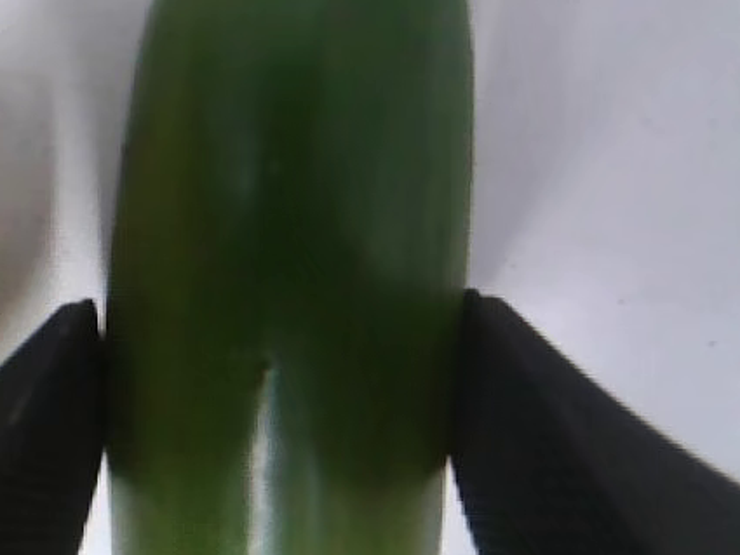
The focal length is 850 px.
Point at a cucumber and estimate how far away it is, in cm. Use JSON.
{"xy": [291, 228], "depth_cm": 9.2}
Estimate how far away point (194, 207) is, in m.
0.10
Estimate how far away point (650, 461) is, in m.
0.08
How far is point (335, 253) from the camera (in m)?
0.09
